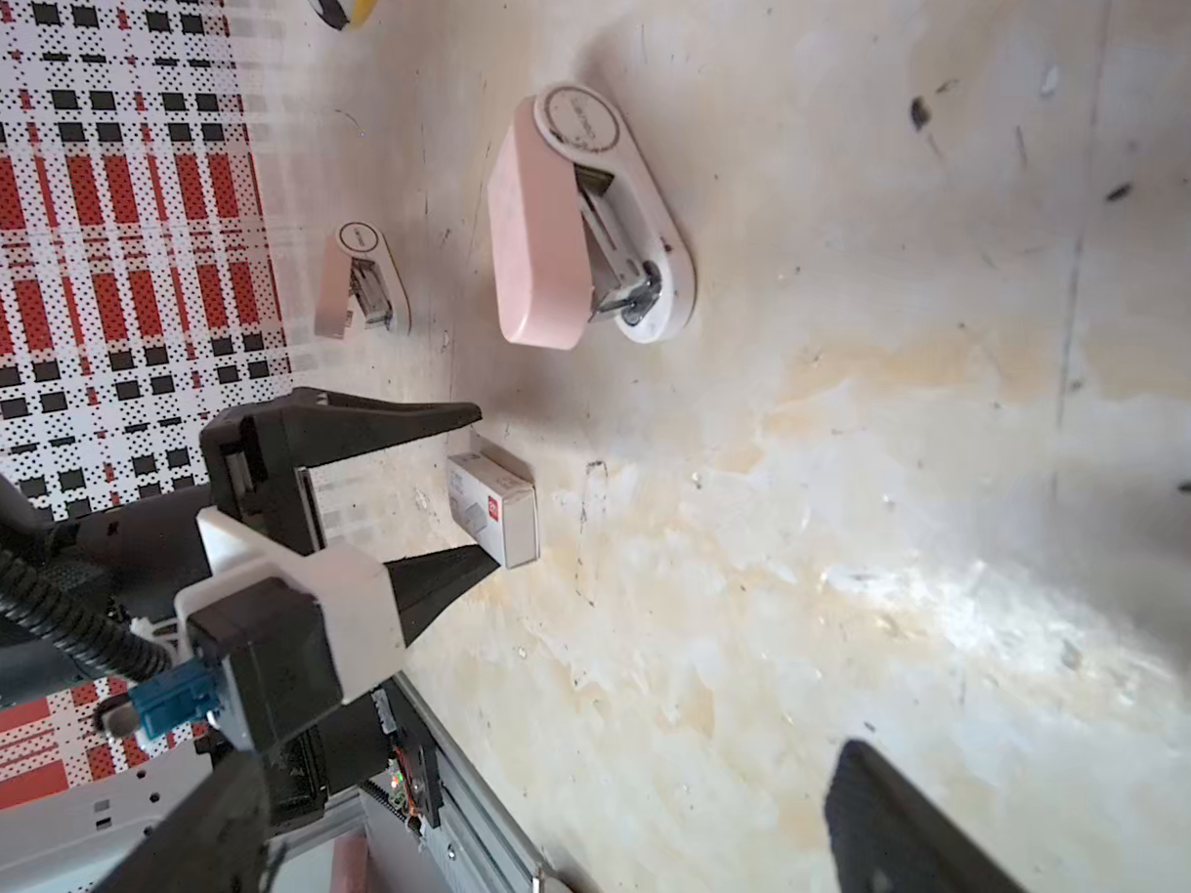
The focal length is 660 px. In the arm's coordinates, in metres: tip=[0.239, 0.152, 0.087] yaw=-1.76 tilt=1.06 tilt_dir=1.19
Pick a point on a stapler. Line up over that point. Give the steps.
Stapler: at (592, 222)
Where the gripper would land: (882, 619)
Gap right in the picture ≈ -0.075 m
Gap up in the picture ≈ 0.072 m
Picture right, in the arm's axes = (cos(yaw), sin(yaw)) = (cos(-1.76), sin(-1.76)) = (-0.188, -0.982)
Picture up, in the arm's axes = (-sin(yaw), cos(yaw)) = (0.982, -0.188)
Move = gap right × picture right + gap up × picture up = -0.075 × (-0.188, -0.982) + 0.072 × (0.982, -0.188) = (0.085, 0.060) m
Goal = tip + move = (0.239, 0.152) + (0.085, 0.060) = (0.324, 0.212) m
Length of the move = √(0.085² + 0.060²) = 0.104 m
Lined up to begin with (within 0.02 m)? 0.104 ≥ 0.02, so no
